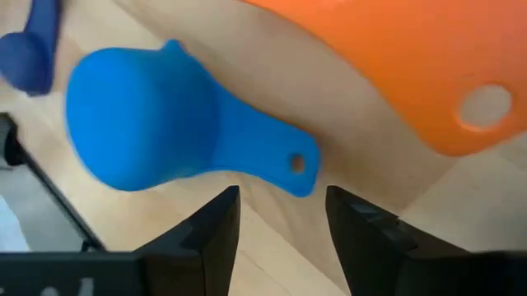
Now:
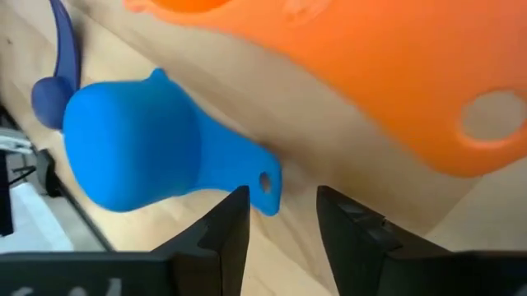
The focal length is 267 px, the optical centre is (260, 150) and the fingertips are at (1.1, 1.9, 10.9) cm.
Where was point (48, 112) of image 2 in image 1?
[17, 71]
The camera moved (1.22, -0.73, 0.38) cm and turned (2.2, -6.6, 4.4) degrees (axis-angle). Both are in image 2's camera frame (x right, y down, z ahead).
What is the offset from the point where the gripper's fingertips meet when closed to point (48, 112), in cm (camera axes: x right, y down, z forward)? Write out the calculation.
In image 1: (17, 71)
Lens distortion: small
With the camera's turn undone = (17, 71) rotated by (-2.2, 6.6, -4.4) degrees = (66, 104)
Parallax in x = 66 − 48 = 18 px
Pixels from centre = 66 − 260 = -194 px
Depth = (focal length × move right − pixels from centre × move ahead) ÷ parallax = (267 × 1.22 − (-194) × 0.38) ÷ 18 = (325.74 − (-73.72)) ÷ 18 = 399.46 ÷ 18 = 22.2 cm
Right of the camera ≈ -17.9 cm
Down from the camera ≈ -3.2 cm
From the fingertips = (right, down, depth) − fingertips = (-17.9, -3.2, 22.2) − (1.1, 1.9, 10.9) = (-19.0, -5.1, 11.3) cm
Is that point where the fingertips would close? no
